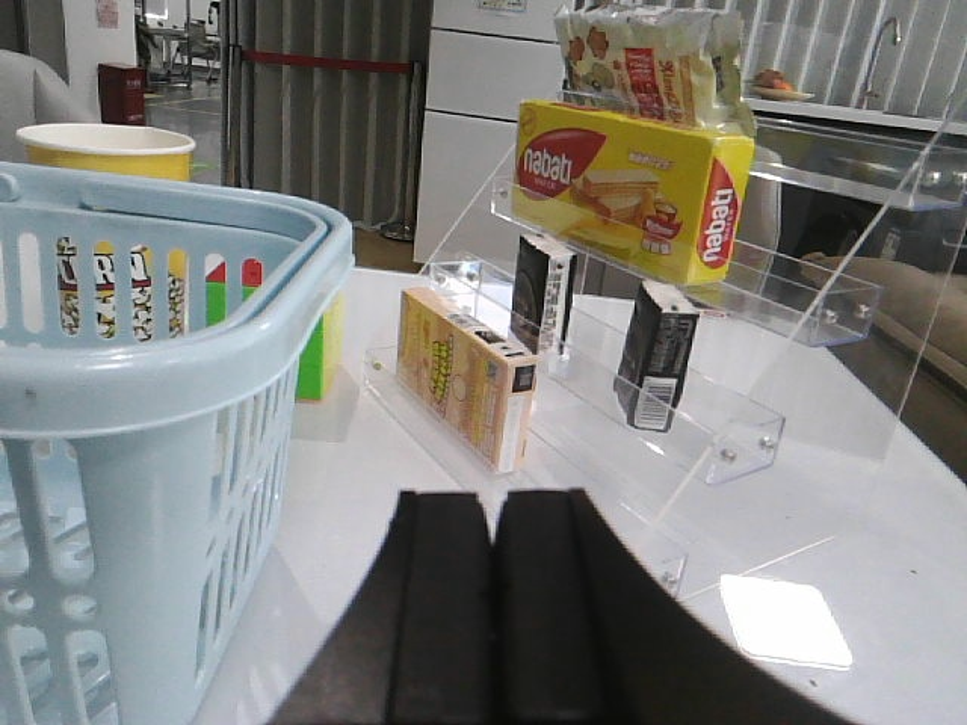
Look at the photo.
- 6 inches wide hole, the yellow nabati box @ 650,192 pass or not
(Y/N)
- Y.
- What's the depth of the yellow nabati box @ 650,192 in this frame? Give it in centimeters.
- Approximately 47.3 centimeters.
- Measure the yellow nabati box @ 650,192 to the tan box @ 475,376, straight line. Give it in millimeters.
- Straight line: 165 millimeters.
